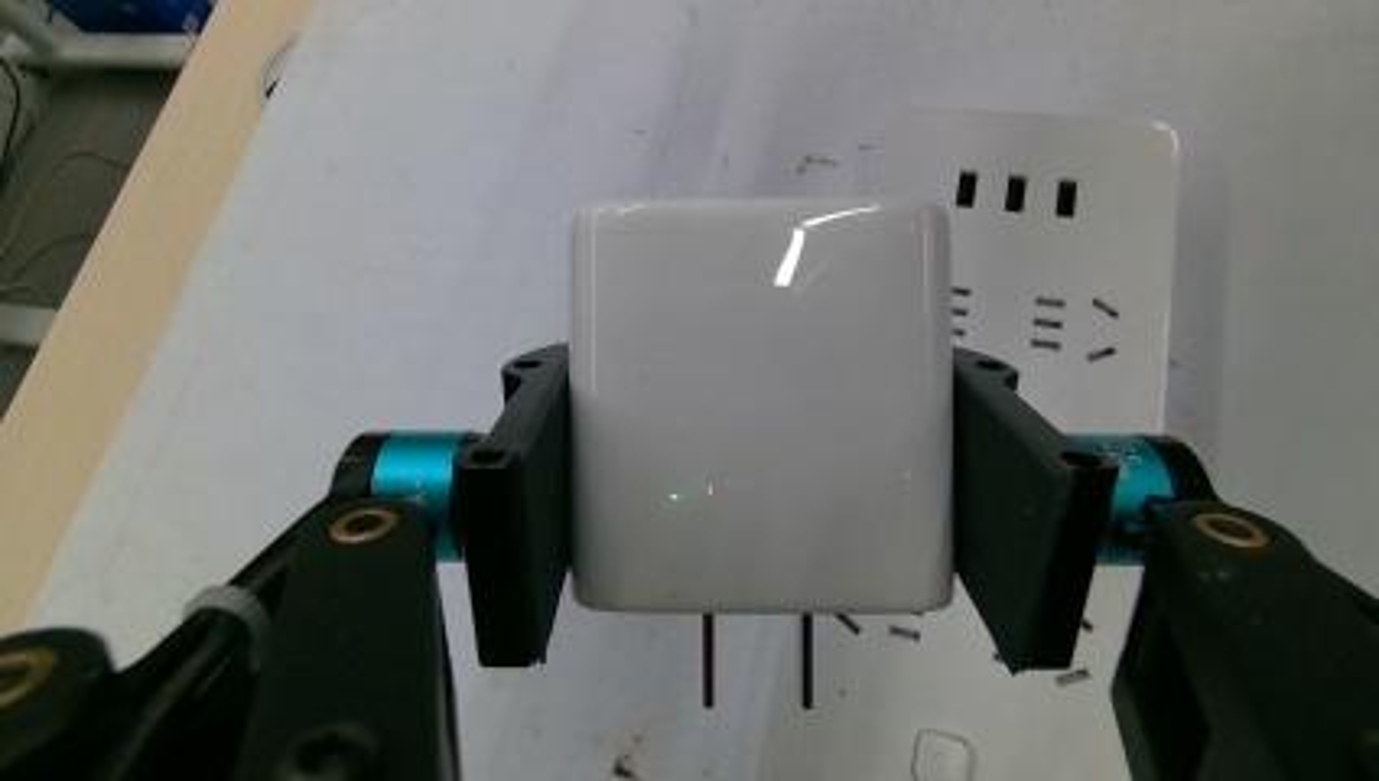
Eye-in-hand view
Which side edge of the image does the white power strip at (1055, 187) manage to be nearer to than the white plastic charger block at (762, 349), right or left? Answer in JSON.
Answer:
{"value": "right"}
In a copy of this image mirrored top-to-bottom, is the white power strip at (1055, 187) to the right or left of the white plastic charger block at (762, 349)? Answer in JSON.
Answer:
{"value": "right"}
If a cord tied at the lens exactly reached the white plastic charger block at (762, 349), would it be too short for the white power strip at (1055, 187)? Answer in JSON.
Answer:
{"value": "yes"}
